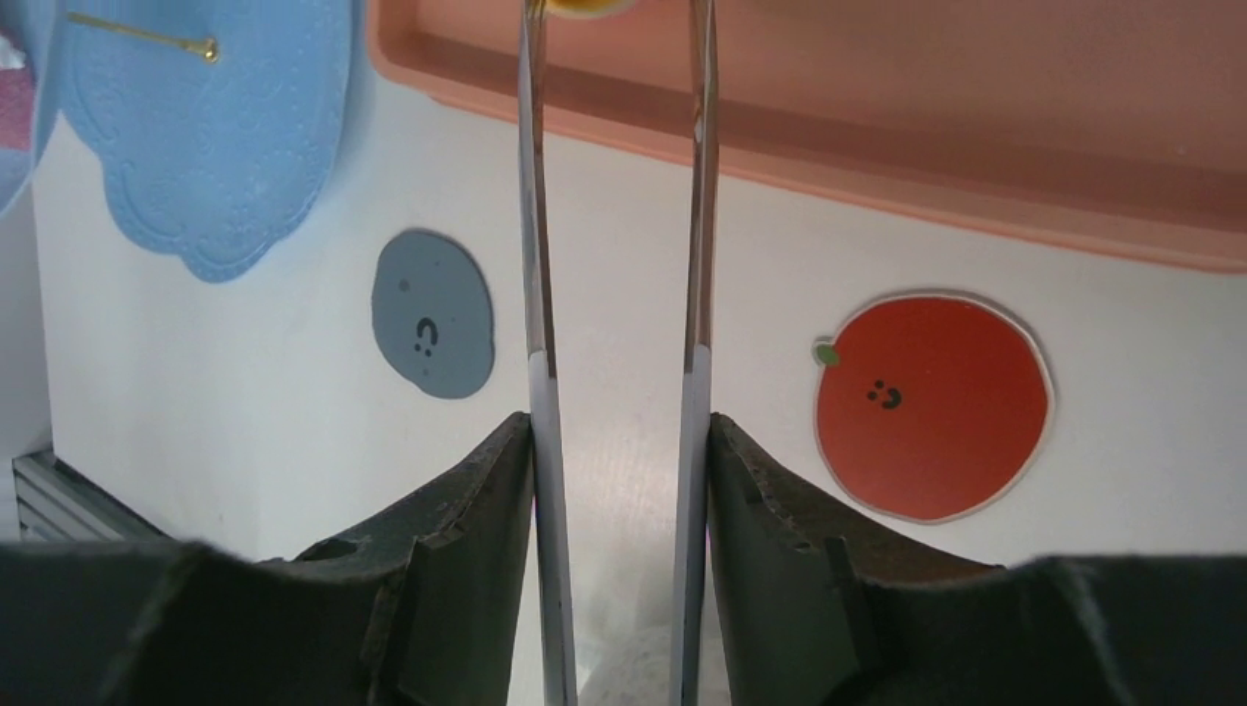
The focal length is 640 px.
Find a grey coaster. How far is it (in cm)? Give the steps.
Pixel: (430, 293)
Edges: (433, 233), (433, 394)
Size in pixels = 394 − 233 = 161 px
Actual size ≈ 8.6 cm
Depth = focal length × actual size / size in pixels = 640 × 8.6 / 161 = 34.2 cm
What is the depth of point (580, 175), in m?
0.278
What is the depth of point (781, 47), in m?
0.217
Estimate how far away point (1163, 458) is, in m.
0.206
